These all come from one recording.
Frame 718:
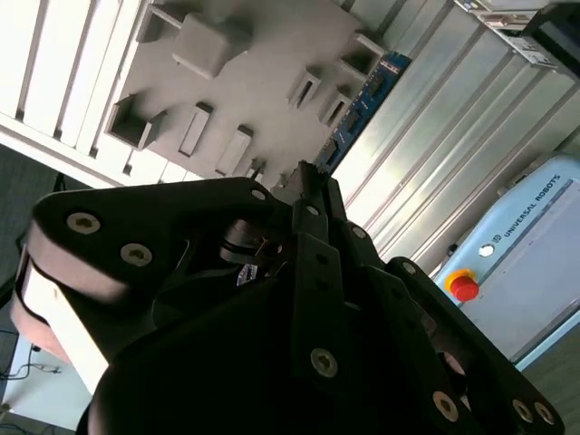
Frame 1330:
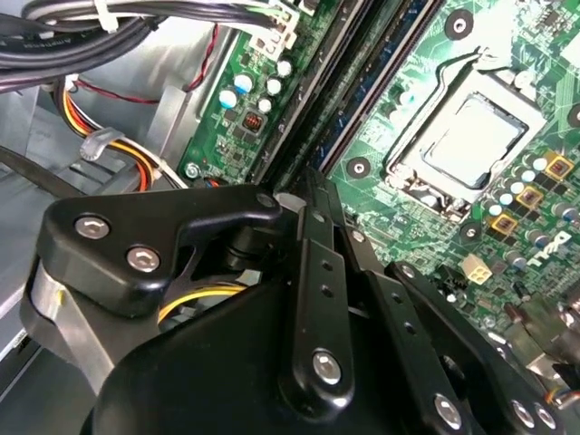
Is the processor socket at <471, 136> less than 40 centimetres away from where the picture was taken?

yes

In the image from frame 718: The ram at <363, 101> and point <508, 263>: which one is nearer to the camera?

ram at <363, 101>

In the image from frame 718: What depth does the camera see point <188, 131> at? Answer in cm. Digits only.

36.5

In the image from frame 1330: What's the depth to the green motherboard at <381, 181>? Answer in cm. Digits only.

18.6

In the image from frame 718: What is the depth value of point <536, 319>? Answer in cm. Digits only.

47.8

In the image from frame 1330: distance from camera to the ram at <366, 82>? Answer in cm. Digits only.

15.9

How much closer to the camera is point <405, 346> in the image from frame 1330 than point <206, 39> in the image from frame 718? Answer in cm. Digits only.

12.8

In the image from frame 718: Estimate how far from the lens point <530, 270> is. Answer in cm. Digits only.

42.9

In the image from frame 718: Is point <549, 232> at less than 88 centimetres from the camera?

yes

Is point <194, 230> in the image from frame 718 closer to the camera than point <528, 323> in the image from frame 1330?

yes

